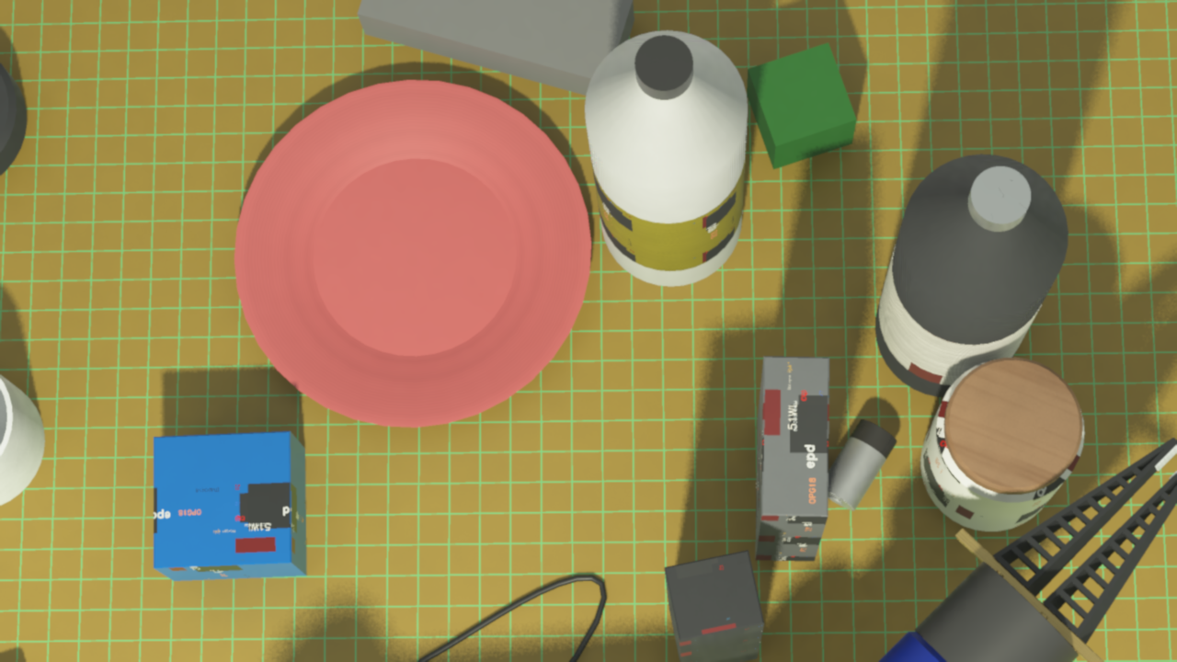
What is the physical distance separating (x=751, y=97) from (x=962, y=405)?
0.275 m

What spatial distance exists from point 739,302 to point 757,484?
0.122 m

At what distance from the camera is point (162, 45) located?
171.2cm

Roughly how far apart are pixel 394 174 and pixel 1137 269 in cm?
46.5

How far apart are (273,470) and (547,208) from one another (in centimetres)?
24.0

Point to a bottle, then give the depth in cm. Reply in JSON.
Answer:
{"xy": [668, 155], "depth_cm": 141.9}

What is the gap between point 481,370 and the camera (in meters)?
1.646

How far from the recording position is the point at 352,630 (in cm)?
162.7

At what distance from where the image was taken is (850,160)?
1676 millimetres

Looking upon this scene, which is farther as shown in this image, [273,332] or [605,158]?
[273,332]

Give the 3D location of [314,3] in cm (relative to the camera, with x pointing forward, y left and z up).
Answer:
(171.4, 17.5, 21.0)

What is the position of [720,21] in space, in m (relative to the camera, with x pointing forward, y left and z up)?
(1.700, -0.084, 0.196)

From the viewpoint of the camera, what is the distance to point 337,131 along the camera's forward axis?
5.514 feet

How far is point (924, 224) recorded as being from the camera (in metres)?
1.406

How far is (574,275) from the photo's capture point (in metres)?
1.652

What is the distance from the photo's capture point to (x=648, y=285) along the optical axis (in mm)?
1665

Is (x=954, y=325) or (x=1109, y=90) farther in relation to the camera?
(x=1109, y=90)
